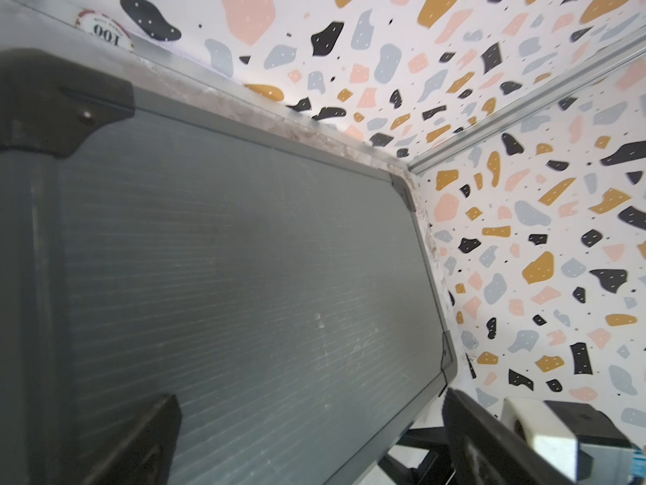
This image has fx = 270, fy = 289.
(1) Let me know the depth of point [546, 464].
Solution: The camera is 6.3cm from point [546, 464].
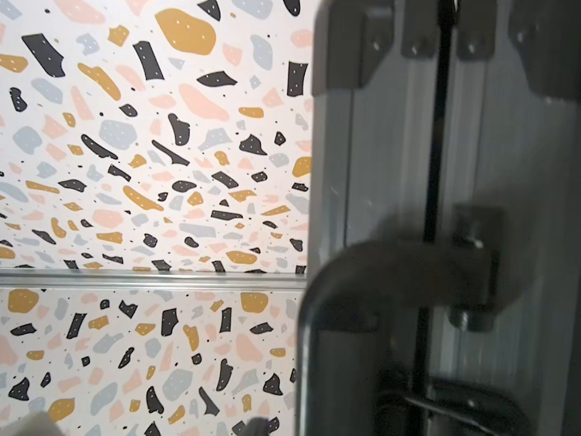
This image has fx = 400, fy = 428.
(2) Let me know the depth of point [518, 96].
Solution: The camera is 13.1cm from point [518, 96].
